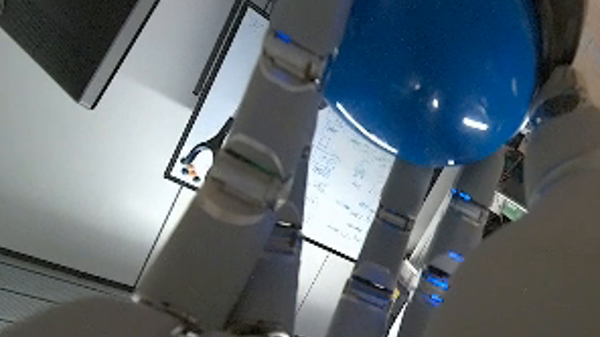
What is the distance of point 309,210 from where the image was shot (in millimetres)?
2383

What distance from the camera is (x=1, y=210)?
2.435 m

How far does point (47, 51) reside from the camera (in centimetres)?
97.4

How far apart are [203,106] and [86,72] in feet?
4.187

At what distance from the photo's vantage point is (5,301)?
7.078 ft

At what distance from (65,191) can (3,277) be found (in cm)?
41.7

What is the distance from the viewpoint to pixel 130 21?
0.904 meters

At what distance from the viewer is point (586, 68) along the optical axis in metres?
0.530

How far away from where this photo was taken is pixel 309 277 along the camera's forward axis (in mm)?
2748

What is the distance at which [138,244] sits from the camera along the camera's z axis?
8.446 feet

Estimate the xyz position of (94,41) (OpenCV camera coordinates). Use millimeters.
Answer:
(-319, -181, 916)

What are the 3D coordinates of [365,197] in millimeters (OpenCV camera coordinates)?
(358, 143, 2421)

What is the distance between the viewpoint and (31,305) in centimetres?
219.7

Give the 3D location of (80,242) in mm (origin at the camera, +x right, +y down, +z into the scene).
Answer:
(-1017, 360, 2525)
